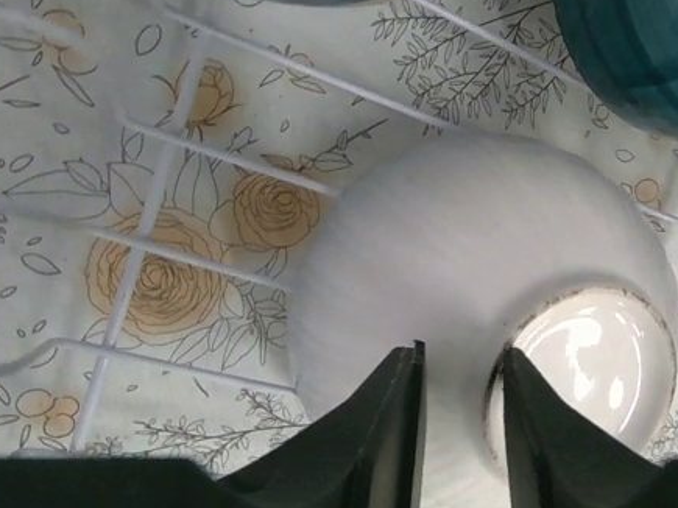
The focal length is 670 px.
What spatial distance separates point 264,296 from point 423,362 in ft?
0.322

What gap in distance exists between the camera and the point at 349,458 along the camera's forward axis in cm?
8.4

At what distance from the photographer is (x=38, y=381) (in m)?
0.216

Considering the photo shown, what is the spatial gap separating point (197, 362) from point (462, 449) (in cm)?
10.5

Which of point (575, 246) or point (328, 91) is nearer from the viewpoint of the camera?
point (575, 246)

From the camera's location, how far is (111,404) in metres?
0.222

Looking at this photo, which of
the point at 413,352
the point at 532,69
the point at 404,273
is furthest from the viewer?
the point at 532,69

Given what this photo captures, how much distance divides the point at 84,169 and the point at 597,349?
0.493ft

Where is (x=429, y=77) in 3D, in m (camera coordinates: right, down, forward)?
(0.030, -0.058, 0.221)

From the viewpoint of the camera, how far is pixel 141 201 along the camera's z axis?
0.695ft

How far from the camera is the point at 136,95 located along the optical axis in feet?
0.675

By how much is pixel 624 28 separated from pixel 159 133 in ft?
0.438

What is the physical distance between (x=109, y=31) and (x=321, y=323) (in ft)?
0.335

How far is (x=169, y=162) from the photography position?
209mm

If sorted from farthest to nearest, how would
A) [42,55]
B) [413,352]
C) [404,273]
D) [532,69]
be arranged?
1. [532,69]
2. [42,55]
3. [404,273]
4. [413,352]

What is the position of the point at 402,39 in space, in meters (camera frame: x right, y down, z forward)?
(0.021, -0.069, 0.217)

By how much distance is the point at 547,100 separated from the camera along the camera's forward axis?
0.231 metres

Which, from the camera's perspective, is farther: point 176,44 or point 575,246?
point 176,44

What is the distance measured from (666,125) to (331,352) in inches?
4.71

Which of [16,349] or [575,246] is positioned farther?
[16,349]

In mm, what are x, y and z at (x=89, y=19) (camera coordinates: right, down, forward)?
(-66, -64, 200)

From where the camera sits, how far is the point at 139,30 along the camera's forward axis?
7.98 inches

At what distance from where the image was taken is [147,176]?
211mm
